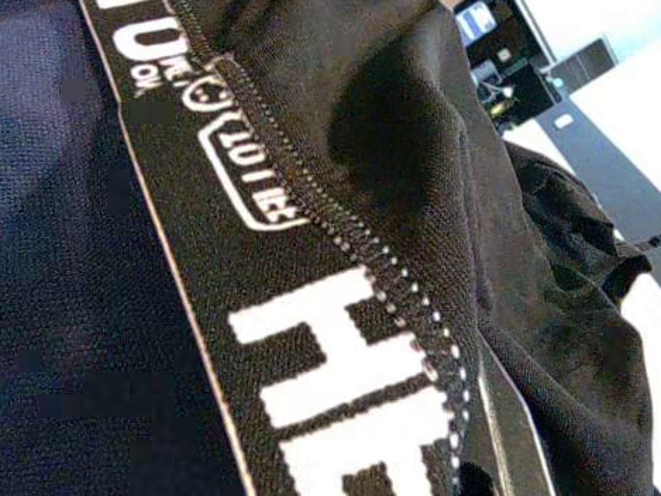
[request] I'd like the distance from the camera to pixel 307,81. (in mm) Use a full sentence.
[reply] The distance from the camera to pixel 307,81 is 106 millimeters.
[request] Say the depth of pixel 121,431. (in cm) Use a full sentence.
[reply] The estimated depth of pixel 121,431 from the camera is 8 centimeters.
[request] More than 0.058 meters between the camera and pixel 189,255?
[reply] Yep.
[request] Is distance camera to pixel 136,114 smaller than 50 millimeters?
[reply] Nope.
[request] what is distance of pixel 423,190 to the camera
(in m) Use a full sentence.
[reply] In this image, the depth of pixel 423,190 is roughly 0.09 meters.
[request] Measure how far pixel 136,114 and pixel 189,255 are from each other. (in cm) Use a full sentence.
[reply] The straight-line distance between pixel 136,114 and pixel 189,255 is 3 centimeters.
